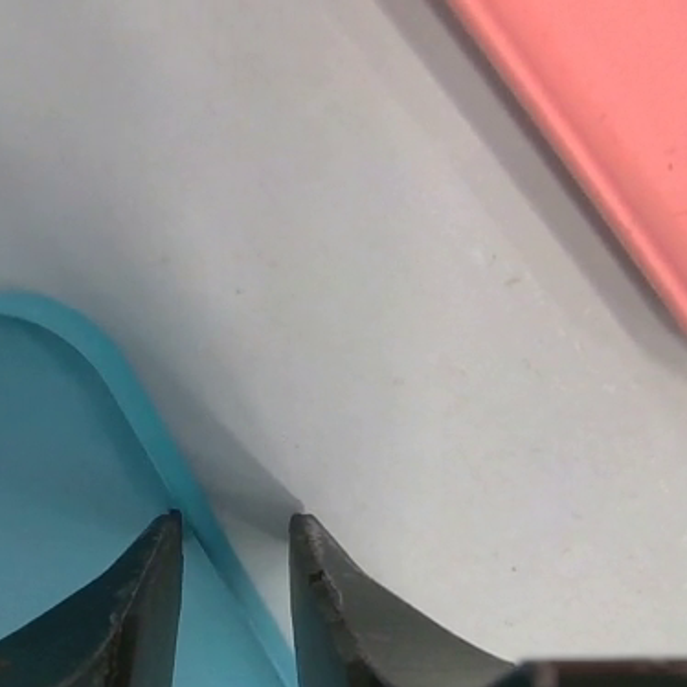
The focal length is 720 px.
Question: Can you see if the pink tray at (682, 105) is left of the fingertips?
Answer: nope

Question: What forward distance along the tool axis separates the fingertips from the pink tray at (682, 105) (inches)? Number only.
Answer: 1.1

